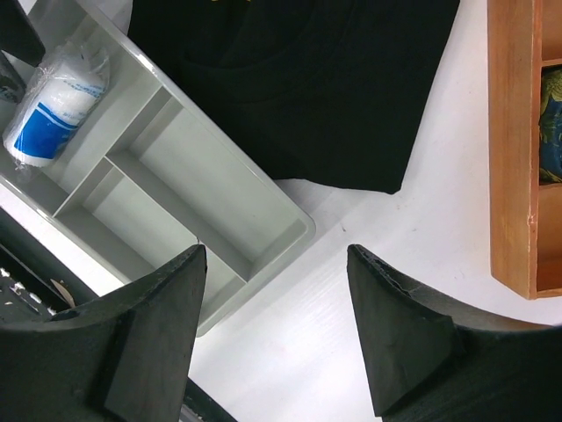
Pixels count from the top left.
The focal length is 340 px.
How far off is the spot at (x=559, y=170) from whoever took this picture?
I'd say 9.0 inches.
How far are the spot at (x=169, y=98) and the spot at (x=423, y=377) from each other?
9.8 inches
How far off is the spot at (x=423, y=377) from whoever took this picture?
It's 2.9 inches away.
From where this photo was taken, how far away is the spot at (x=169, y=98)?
Somewhere near 10.1 inches.
